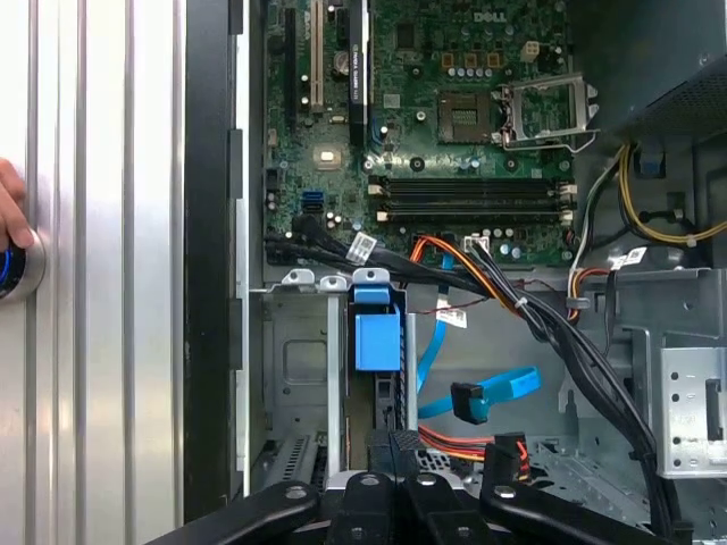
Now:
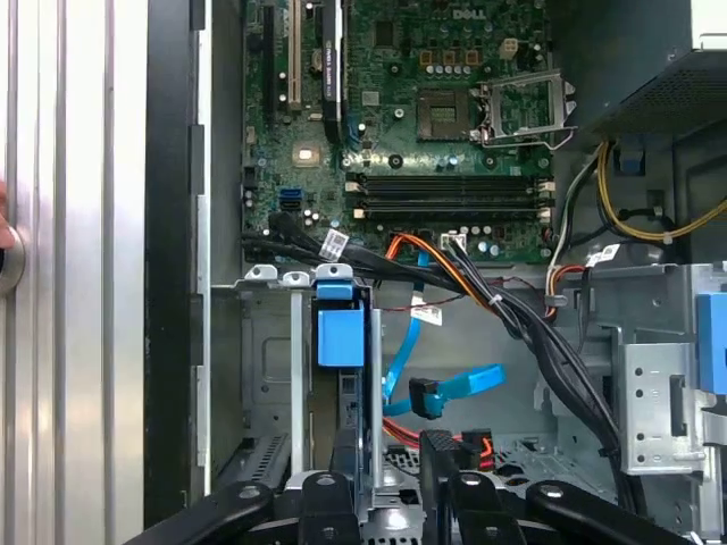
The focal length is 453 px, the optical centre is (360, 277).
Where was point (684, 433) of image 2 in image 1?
[720, 437]
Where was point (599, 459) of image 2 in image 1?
[627, 461]
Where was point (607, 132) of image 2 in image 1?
[629, 135]
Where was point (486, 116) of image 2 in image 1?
[508, 119]
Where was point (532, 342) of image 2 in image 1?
[558, 345]
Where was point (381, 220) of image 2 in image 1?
[403, 223]
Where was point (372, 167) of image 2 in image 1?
[393, 170]
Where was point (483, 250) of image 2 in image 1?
[505, 252]
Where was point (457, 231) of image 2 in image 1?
[479, 233]
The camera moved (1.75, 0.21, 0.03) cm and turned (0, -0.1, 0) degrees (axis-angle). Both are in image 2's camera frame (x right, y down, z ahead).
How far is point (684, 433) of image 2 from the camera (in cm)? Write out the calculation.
Same point in image 1: (720, 437)
Lens distortion: small
With the camera's turn undone = (720, 437) rotated by (0, 0.1, 0) degrees = (721, 437)
Disparity in x = 721 - 684 = 37 px
Pixels from centre = 721 - 360 = 361 px
Depth = (focal length * move right - pixels from centre * move ahead) / disparity = (453 * 1.75 - 361 * 0.03) / 37 = (792.75 - 10.83) / 37 = 781.92 / 37 = 21.1 cm
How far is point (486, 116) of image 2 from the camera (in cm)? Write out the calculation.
Same point in image 1: (508, 119)
Lens distortion: small
With the camera's turn undone = (508, 119) rotated by (0, 0.1, 0) degrees = (509, 119)
Disparity in x = 509 - 486 = 23 px
Pixels from centre = 509 - 360 = 149 px
Depth = (focal length * move right - pixels from centre * move ahead) / disparity = (453 * 1.75 - 149 * 0.03) / 23 = (792.75 - 4.47) / 23 = 788.28 / 23 = 34.3 cm
